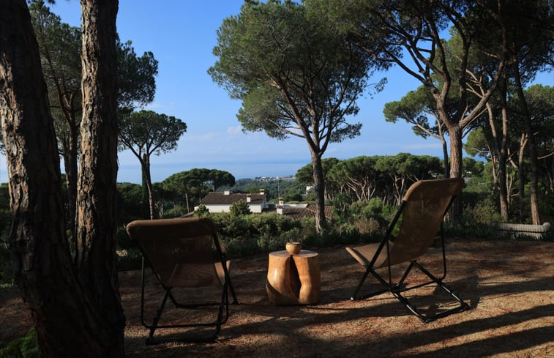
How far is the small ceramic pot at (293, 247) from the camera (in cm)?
289.3
